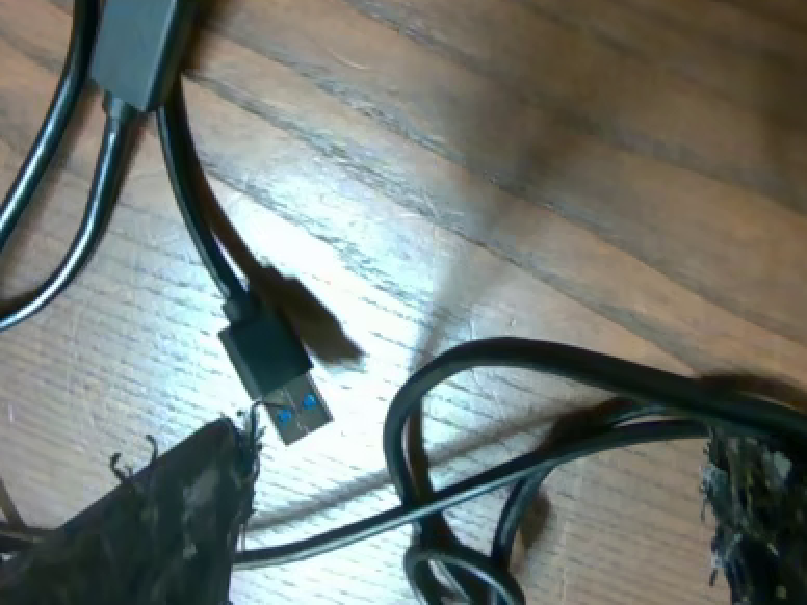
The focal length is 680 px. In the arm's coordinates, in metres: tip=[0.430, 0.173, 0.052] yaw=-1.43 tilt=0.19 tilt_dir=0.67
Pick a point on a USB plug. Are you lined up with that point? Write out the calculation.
USB plug: at (148, 11)
Where the gripper would land: (486, 325)
Error right in the picture ≈ -0.061 m
Error up in the picture ≈ 0.066 m
Picture right, in the arm's axes = (cos(yaw), sin(yaw)) = (cos(-1.43), sin(-1.43)) = (0.140, -0.990)
Picture up, in the arm's axes = (-sin(yaw), cos(yaw)) = (0.990, 0.140)
Move = error right · picture right + error up · picture up = -0.061 · (0.140, -0.990) + 0.066 · (0.990, 0.140) = (0.057, 0.070) m
Target = tip + move = (0.430, 0.173) + (0.057, 0.070) = (0.487, 0.243) m
Length of the move = √(0.057² + 0.070²) = 0.090 m
Lined up (within 0.02 m)? 0.090 ≥ 0.02, so no
